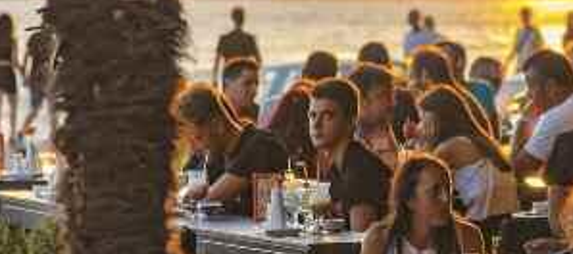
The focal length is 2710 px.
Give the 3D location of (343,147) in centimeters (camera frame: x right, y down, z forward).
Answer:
(24, 8, 1131)

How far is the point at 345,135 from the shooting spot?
11282 millimetres

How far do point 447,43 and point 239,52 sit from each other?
404 centimetres

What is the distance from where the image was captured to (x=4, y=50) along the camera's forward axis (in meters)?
34.4

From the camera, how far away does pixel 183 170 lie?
13.6 metres

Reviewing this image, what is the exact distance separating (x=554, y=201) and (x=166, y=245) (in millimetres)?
5717

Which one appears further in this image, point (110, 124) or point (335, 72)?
point (335, 72)

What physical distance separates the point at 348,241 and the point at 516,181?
2.59 m

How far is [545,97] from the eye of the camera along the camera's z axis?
1383cm

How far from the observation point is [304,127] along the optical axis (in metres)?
13.3

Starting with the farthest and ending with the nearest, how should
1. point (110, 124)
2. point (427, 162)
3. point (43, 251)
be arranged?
point (43, 251) > point (427, 162) > point (110, 124)

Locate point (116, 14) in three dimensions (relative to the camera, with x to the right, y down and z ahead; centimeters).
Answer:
(-36, -24, 581)

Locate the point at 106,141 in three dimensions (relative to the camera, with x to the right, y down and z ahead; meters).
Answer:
(-0.38, 0.03, 5.82)

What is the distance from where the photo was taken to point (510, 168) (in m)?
12.6

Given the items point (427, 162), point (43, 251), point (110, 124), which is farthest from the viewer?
point (43, 251)

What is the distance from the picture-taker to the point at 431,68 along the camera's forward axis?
50.5ft

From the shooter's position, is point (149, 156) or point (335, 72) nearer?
point (149, 156)

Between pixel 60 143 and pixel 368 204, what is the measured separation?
5525mm

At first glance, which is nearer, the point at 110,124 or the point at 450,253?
the point at 110,124

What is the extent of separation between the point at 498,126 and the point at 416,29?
447 inches

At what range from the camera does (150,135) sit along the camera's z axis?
5852mm

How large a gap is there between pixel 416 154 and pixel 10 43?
25268 millimetres

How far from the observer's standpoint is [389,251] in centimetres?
956
